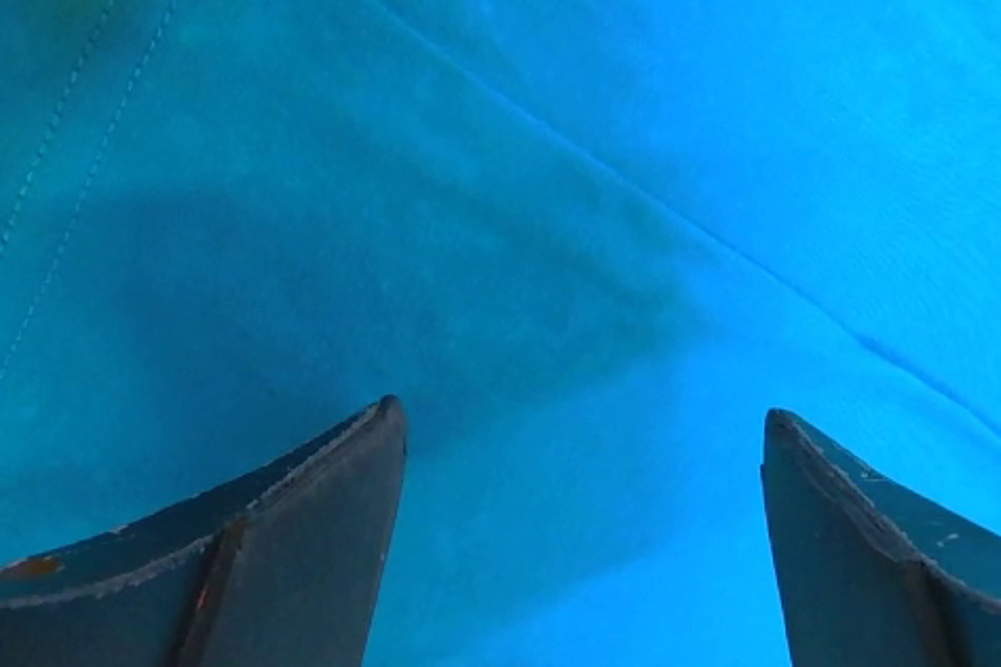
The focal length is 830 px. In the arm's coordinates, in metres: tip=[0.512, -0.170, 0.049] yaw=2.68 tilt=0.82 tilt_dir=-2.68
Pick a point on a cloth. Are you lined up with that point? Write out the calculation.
Cloth: pixel (600, 140)
Going straight down, the gripper lands at: (506, 377)
Error right in the image ≈ 0.022 m
Error up in the image ≈ 0.049 m
Image right, in the arm's axes = (cos(yaw), sin(yaw)) = (cos(2.68), sin(2.68)) = (-0.895, 0.445)
Image up, in the arm's axes = (-sin(yaw), cos(yaw)) = (-0.445, -0.895)
Move = error right × image right + error up × image up = 0.022 × (-0.895, 0.445) + 0.049 × (-0.445, -0.895) = (-0.041, -0.034) m
Goal = tip + move = (0.512, -0.170) + (-0.041, -0.034) = (0.471, -0.204) m
Length of the move = √((-0.041)² + (-0.034)²) = 0.053 m
Lined up (within 0.02 m)? 0.053 ≥ 0.02, so no
